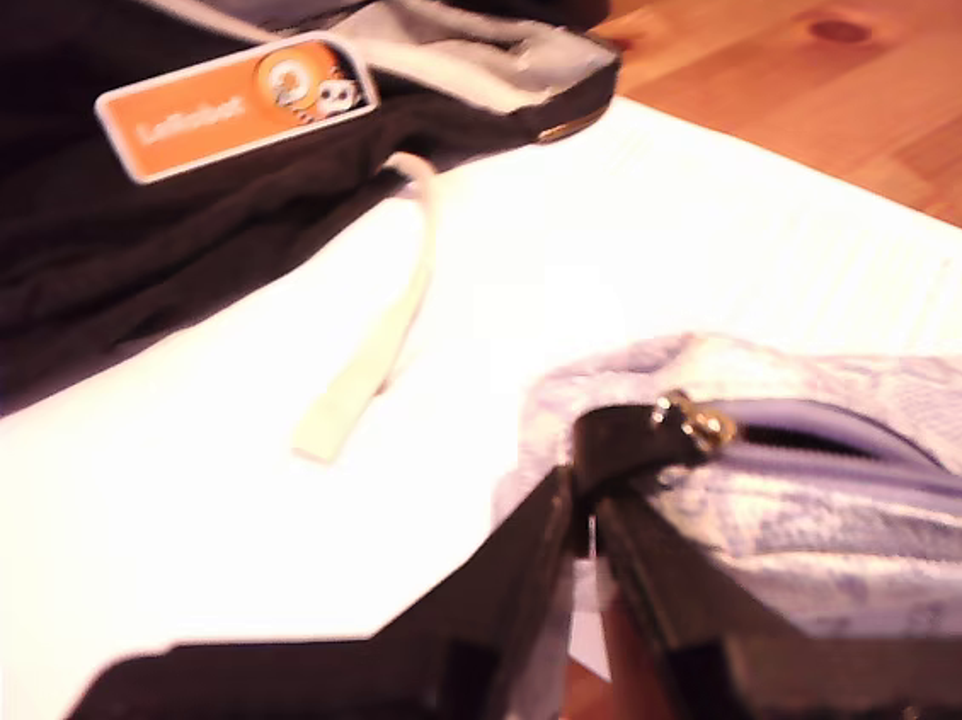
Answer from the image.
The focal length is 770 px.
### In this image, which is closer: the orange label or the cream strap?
The cream strap.

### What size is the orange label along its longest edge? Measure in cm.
9.7 cm.

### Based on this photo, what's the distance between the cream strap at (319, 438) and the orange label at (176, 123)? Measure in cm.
15.0 cm.

